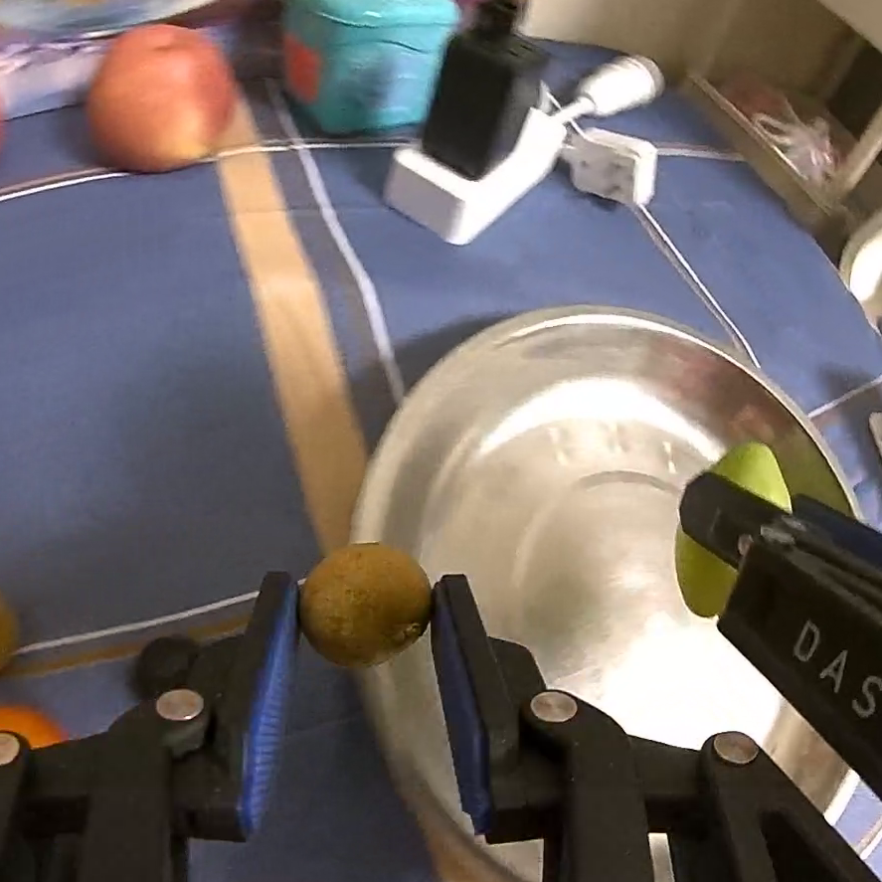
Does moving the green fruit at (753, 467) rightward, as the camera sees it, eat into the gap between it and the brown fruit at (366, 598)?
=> no
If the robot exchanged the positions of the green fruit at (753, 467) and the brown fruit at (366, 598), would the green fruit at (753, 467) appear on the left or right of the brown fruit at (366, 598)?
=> left
